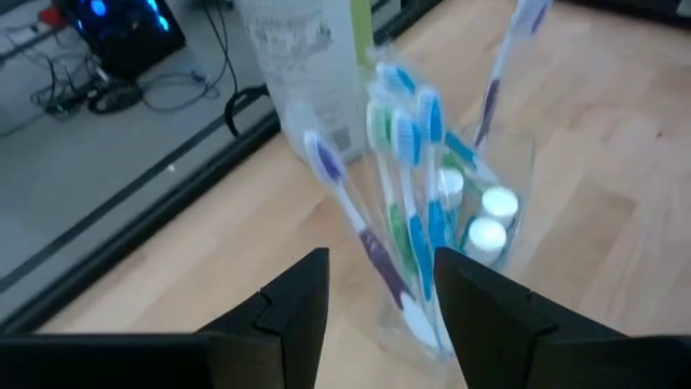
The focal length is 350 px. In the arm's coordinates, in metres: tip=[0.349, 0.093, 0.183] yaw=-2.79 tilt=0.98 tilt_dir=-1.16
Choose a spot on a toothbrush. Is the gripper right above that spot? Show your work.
Toothbrush: pixel (327, 165)
Spot straight below the gripper: (384, 370)
Offset right in the picture ≈ -0.024 m
Offset up in the picture ≈ 0.070 m
Picture right, in the arm's axes = (cos(yaw), sin(yaw)) = (cos(-2.79), sin(-2.79)) = (-0.939, -0.344)
Picture up, in the arm's axes = (-sin(yaw), cos(yaw)) = (0.344, -0.939)
Move = offset right · picture right + offset up · picture up = -0.024 · (-0.939, -0.344) + 0.070 · (0.344, -0.939) = (0.047, -0.057) m
Goal = tip + move = (0.349, 0.093) + (0.047, -0.057) = (0.396, 0.036) m
Distance to move = √(0.047² + (-0.057)²) = 0.074 m
Lined up (within 0.02 m)? 0.074 ≥ 0.02, so no
